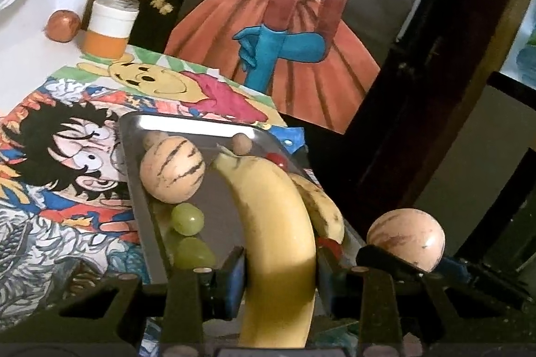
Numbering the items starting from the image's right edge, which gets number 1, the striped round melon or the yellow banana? the yellow banana
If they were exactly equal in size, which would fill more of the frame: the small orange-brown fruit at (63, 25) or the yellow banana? the yellow banana
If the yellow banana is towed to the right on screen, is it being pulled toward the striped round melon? no
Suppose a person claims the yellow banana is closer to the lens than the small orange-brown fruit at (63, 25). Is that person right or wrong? right
